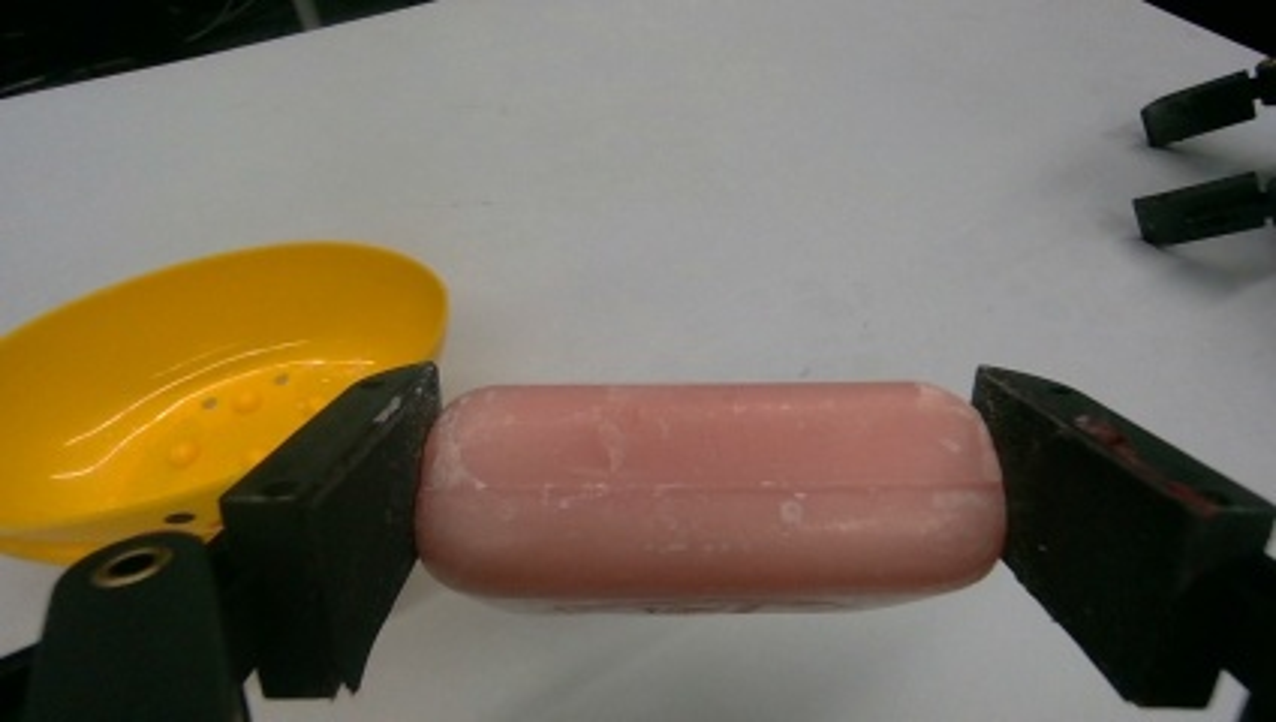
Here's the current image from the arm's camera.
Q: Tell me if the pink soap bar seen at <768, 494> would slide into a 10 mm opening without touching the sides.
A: Nope.
